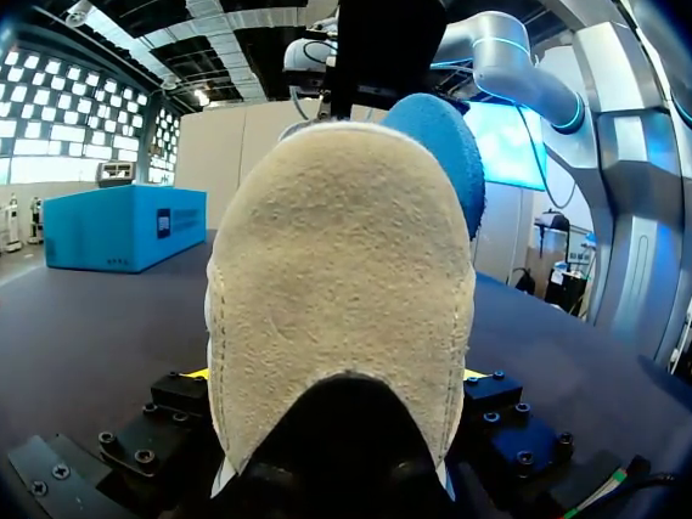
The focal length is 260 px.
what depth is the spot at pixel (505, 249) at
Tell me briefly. The spot at pixel (505, 249) is at a depth of 236.5 cm.
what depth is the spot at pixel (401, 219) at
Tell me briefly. The spot at pixel (401, 219) is at a depth of 4.8 cm.
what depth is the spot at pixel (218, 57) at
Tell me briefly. The spot at pixel (218, 57) is at a depth of 356.3 cm.
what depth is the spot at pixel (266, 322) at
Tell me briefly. The spot at pixel (266, 322) is at a depth of 4.7 cm.
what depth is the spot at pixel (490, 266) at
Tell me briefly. The spot at pixel (490, 266) is at a depth of 241.2 cm.
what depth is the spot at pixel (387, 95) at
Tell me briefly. The spot at pixel (387, 95) is at a depth of 16.3 cm.
